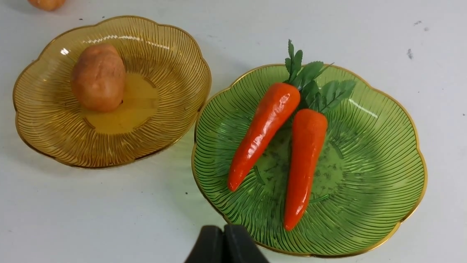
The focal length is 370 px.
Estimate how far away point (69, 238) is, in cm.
42.1
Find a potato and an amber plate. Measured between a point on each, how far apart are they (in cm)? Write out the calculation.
Potato: at (98, 71), depth ≈ 47.0 cm
Amber plate: at (91, 140), depth ≈ 48.2 cm
Gap across the image ≈ 8.6 cm
Depth gap = 48.2 - 47.0 = 1.2 cm
Total distance = √(gap across the image² + depth gap²) = √(8.6² + 1.2²) = 8.7 cm
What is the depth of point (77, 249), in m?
0.414
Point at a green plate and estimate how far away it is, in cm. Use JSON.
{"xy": [370, 175], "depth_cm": 44.2}
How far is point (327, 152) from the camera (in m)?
0.468
